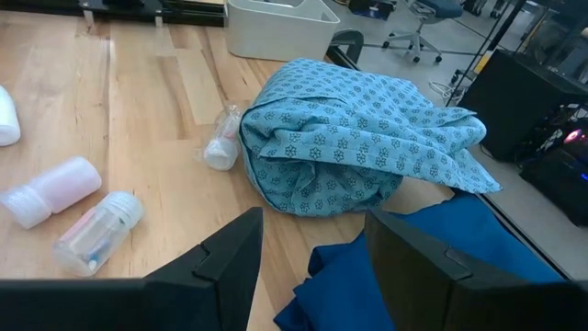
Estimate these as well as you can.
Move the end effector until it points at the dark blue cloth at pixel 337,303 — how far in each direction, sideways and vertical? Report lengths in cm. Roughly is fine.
Shift it 2 cm to the right and 10 cm down.
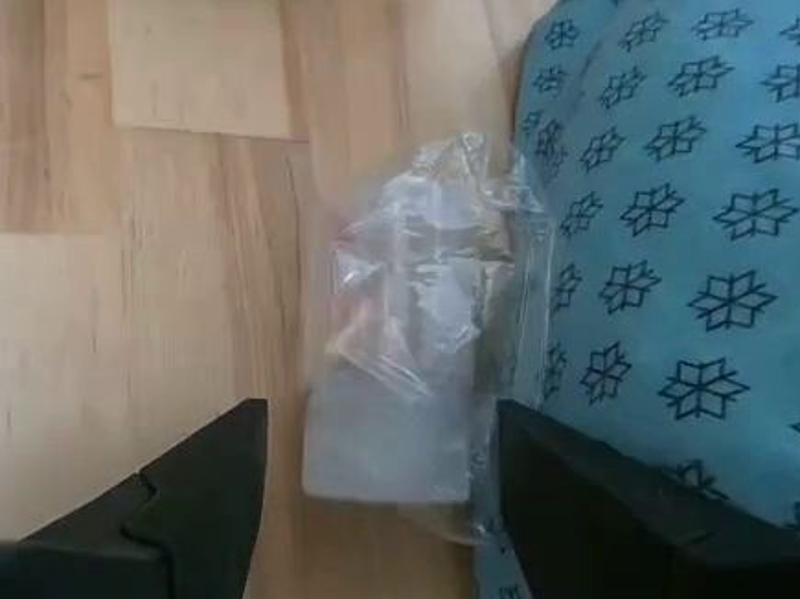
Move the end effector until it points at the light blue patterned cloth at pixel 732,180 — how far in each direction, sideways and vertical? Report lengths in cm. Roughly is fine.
Shift it 5 cm to the right and 4 cm up.
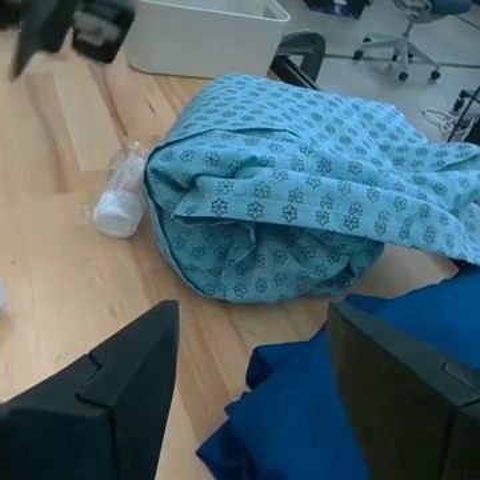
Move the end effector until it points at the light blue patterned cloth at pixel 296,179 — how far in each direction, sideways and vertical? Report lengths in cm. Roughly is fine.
Shift it 3 cm to the right and 1 cm up.
